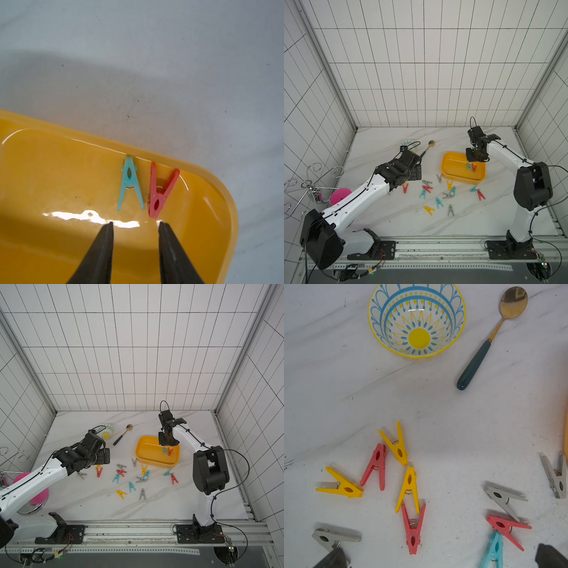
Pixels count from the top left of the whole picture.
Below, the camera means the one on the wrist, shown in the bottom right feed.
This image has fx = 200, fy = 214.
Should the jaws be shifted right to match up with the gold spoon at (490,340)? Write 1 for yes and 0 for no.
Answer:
1
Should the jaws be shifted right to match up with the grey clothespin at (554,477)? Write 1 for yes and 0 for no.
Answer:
1
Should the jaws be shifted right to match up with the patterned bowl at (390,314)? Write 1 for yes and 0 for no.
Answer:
0
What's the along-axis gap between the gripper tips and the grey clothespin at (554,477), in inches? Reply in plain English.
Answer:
The axial distance from the jaws to the grey clothespin at (554,477) is 5.8 inches.
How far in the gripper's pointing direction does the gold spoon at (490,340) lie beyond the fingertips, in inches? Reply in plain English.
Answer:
Counting only the direction the gripper points, the gold spoon at (490,340) is ahead of the jaw tips by 10.2 inches.
